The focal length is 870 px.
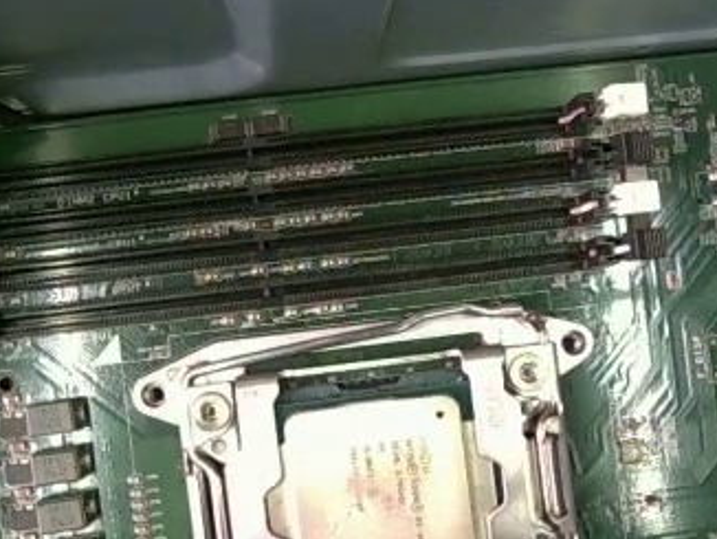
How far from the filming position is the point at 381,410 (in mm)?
185

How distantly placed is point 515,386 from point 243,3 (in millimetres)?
97

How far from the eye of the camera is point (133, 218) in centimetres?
19.2

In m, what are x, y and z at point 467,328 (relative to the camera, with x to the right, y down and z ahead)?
(0.024, 0.013, 0.193)

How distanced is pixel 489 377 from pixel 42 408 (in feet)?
0.31

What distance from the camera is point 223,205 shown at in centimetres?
19.3

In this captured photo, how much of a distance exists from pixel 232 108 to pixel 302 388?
0.210 feet

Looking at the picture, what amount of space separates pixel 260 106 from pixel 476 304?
0.07 meters

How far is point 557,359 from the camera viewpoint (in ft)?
0.64

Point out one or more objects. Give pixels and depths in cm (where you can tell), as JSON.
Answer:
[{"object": "thin wire lever", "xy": [302, 342]}, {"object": "cpu cover", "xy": [234, 518], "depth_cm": 18.3}]

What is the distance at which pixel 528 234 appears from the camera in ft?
0.64

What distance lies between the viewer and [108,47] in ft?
0.56

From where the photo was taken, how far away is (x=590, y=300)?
19.8 cm

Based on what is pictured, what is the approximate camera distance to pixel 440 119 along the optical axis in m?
0.20

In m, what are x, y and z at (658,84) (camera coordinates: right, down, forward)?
(0.069, -0.042, 0.203)
